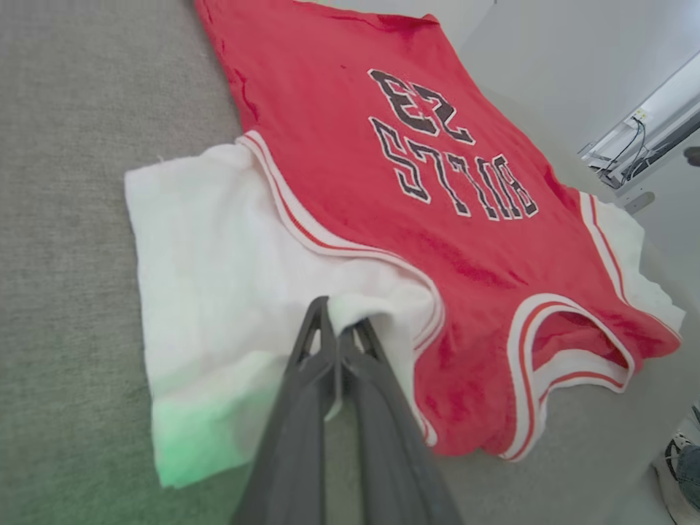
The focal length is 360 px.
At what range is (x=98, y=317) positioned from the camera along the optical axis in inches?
4.40

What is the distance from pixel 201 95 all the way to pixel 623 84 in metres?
1.449

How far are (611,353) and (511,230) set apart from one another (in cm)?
10.9

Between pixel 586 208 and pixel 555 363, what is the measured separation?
0.628 feet

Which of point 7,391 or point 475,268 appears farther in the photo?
point 475,268

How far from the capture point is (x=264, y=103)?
0.192m

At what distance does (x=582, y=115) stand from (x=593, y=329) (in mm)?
1287

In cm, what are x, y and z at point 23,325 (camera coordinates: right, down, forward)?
(-9.7, 1.9, 10.1)

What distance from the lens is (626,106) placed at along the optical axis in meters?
1.277

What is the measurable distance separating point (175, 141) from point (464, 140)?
9.02 inches

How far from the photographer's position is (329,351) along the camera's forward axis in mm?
79

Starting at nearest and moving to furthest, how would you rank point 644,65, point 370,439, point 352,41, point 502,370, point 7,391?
1. point 370,439
2. point 7,391
3. point 502,370
4. point 352,41
5. point 644,65

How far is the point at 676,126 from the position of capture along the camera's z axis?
5.295 ft

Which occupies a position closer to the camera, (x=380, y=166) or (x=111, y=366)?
(x=111, y=366)

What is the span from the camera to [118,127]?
0.484 ft

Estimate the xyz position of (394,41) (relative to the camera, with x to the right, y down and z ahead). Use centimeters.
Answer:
(4.4, -21.7, 35.0)

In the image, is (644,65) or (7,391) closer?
(7,391)

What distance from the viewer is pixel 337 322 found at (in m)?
0.085

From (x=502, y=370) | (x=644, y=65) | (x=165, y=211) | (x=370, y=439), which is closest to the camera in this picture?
(x=370, y=439)

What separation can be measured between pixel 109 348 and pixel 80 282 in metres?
0.024

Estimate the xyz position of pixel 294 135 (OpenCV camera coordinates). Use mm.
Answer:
(-30, -67, 190)

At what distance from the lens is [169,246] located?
12.7cm

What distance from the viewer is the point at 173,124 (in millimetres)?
162
